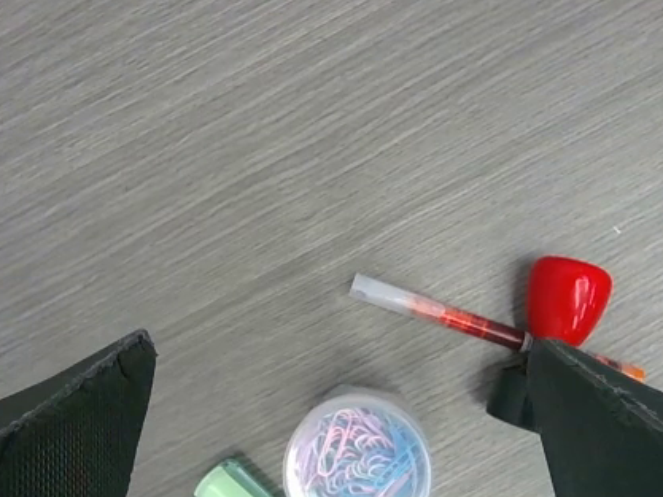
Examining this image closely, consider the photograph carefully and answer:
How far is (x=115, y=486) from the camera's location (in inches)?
4.94

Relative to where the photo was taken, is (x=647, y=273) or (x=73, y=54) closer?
(x=647, y=273)

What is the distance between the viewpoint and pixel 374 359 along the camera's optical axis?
0.296 m

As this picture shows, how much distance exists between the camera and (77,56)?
0.314m

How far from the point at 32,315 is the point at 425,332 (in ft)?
0.626

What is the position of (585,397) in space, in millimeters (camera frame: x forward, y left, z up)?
(112, -47, -28)

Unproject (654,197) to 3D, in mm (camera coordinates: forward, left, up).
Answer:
(290, -154, 24)

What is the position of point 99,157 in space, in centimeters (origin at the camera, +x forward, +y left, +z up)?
(31.1, 11.3, 4.4)

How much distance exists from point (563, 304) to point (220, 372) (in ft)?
0.529

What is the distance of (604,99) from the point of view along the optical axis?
11.59 inches

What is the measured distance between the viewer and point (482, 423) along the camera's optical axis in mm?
290

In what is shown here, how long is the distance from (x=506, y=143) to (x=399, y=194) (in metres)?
0.057

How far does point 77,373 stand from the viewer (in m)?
0.116

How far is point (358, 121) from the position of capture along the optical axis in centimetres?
30.3

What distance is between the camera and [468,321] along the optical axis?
28.6 cm

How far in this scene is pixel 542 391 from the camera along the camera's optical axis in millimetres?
136

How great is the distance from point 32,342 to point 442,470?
208mm

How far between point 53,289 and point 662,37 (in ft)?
1.047

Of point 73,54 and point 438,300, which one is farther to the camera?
point 73,54

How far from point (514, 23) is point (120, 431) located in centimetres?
26.1

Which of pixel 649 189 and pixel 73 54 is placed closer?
pixel 649 189
